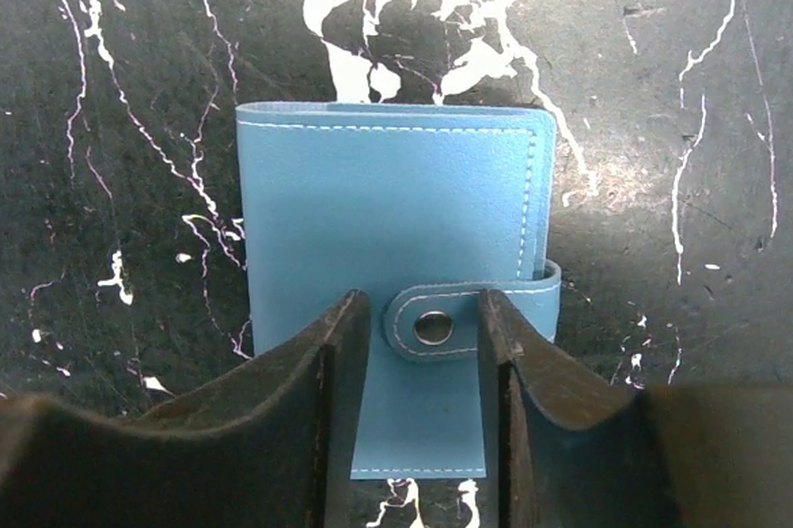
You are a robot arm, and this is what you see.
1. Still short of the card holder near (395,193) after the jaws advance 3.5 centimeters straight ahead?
No.
